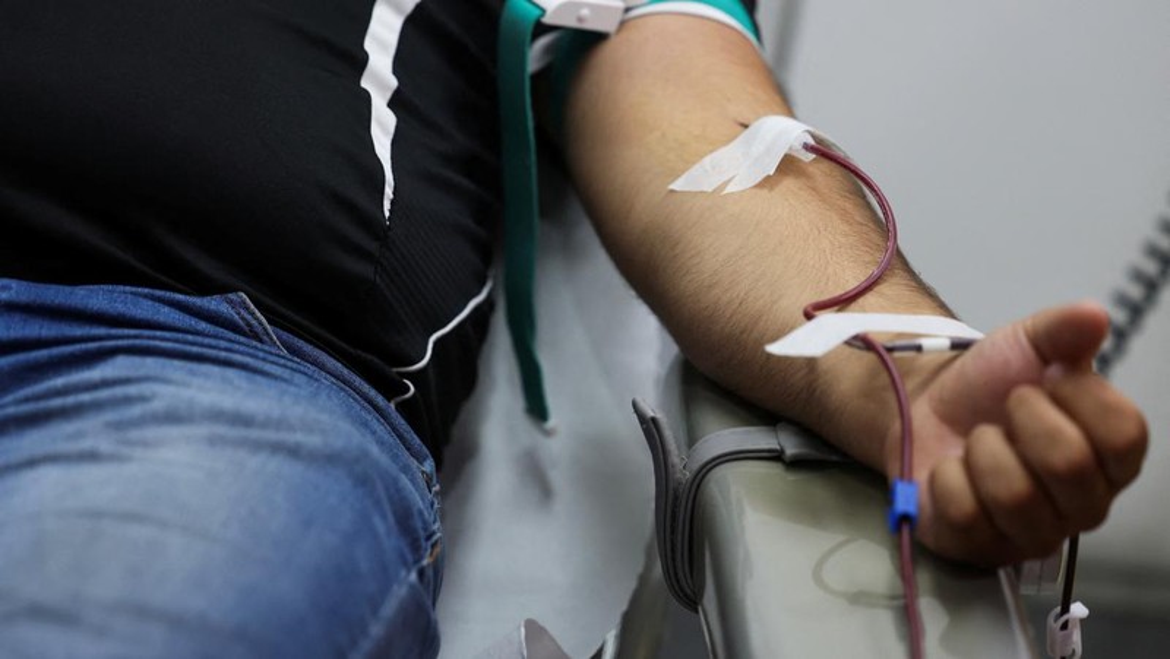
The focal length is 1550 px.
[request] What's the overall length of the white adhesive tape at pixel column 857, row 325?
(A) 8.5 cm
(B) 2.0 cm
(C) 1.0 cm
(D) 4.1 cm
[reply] (A)
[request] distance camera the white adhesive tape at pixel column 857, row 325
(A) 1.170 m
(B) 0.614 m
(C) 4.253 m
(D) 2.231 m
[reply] (B)
